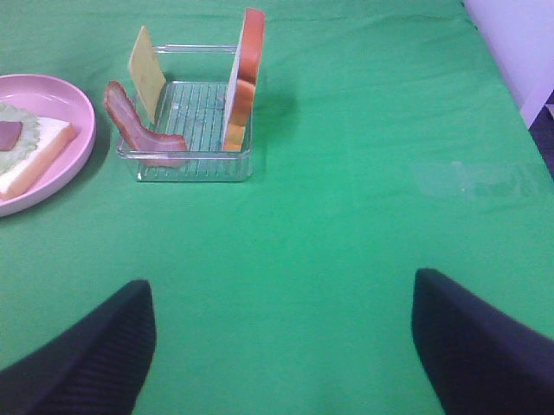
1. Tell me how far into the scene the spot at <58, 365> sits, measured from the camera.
7.8cm
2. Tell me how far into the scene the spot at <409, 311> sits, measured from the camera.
37.2cm
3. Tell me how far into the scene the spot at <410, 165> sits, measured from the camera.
48.1cm
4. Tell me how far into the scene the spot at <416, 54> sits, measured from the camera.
61.6cm
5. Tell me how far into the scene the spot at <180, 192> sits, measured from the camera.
45.2cm
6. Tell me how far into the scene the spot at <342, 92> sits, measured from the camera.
55.9cm
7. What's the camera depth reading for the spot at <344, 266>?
39.8cm
